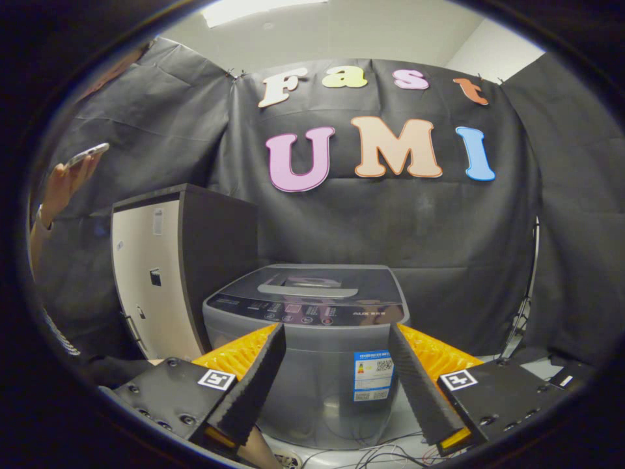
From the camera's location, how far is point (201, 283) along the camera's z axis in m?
0.386

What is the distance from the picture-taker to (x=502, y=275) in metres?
0.581

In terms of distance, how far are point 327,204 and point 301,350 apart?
1.954 feet

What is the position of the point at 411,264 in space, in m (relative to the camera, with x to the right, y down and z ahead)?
(0.349, 0.120, 0.691)

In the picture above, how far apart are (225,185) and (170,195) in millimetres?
569

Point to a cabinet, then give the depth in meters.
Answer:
[176, 273], 0.344 meters

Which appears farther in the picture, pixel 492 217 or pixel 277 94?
pixel 277 94

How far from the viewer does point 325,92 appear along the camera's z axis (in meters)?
0.761

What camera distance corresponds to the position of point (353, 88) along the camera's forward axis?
0.730 m

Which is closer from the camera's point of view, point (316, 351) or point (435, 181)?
point (316, 351)

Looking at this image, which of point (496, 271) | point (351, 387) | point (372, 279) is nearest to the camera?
point (351, 387)

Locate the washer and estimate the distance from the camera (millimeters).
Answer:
(306,338), 282 millimeters

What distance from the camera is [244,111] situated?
867mm

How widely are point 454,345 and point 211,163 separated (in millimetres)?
1419

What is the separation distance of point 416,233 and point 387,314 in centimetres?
48.3

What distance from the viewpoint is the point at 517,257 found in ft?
1.829

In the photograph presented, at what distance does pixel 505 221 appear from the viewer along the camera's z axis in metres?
0.570

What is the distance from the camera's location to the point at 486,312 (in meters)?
0.603

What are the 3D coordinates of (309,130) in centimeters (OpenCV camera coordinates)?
(-2.6, -47.9, 76.9)
